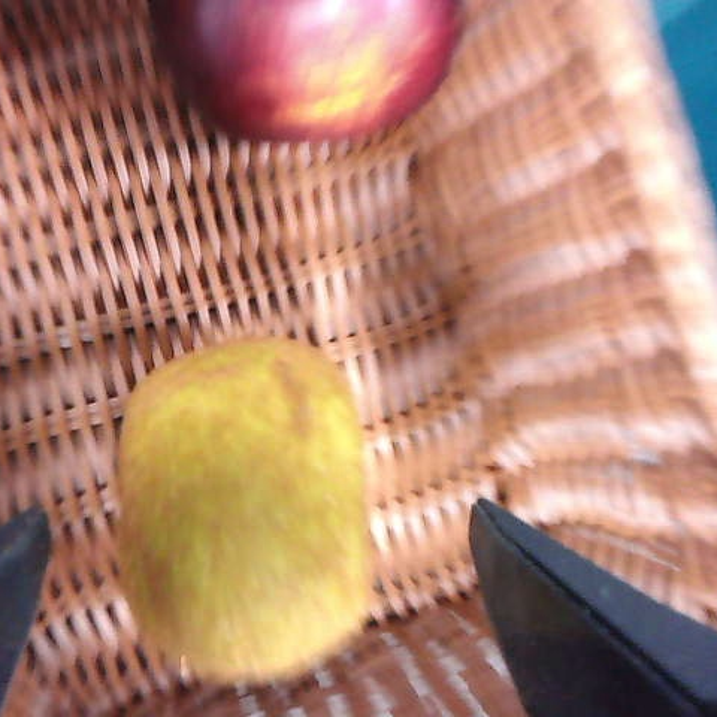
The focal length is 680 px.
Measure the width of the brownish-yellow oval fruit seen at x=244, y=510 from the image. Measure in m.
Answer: Approximately 0.050 metres.
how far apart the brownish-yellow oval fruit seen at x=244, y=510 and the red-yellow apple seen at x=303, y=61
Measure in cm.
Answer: Straight line: 8.8 centimetres.
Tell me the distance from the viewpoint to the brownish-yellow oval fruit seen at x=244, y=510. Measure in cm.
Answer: 12.6 centimetres.
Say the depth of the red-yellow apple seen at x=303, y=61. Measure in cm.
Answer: Approximately 13.4 centimetres.
